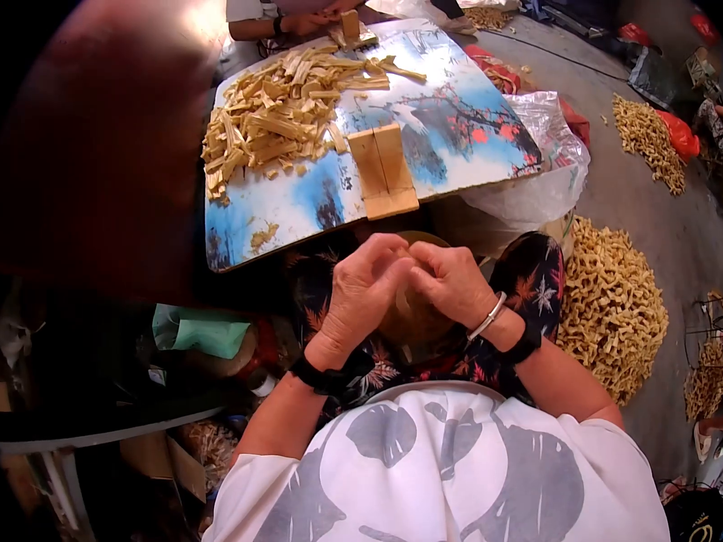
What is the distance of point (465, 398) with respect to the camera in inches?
11.65

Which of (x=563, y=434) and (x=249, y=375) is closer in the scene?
(x=563, y=434)

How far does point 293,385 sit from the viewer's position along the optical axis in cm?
28.2

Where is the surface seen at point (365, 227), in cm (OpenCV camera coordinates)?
(1.1, -12.5, 80.3)

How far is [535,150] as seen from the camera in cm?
37.0

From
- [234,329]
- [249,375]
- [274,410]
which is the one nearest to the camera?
[274,410]

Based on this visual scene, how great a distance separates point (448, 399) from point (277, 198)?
38.5cm

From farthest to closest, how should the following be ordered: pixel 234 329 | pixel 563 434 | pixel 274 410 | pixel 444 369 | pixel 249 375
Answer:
pixel 249 375
pixel 234 329
pixel 444 369
pixel 274 410
pixel 563 434

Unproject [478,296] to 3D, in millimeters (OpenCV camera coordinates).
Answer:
(122, 26, 273)

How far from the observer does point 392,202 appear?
14.80 inches

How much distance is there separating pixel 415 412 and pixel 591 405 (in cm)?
21.2

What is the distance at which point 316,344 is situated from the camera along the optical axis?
28.9 cm

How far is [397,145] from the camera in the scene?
0.371m

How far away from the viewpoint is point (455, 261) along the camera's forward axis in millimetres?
283

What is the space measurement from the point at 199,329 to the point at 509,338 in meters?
0.648

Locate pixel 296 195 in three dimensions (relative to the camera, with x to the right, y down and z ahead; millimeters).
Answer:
(-103, -120, 423)

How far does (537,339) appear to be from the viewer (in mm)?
252

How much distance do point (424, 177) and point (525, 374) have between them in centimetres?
30.3

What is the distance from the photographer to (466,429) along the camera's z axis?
22.8cm

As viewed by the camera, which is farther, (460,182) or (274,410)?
(460,182)

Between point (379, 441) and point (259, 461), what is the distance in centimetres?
13.8

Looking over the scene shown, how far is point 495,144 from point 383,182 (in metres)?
0.202

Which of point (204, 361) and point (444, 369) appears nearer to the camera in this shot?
point (444, 369)
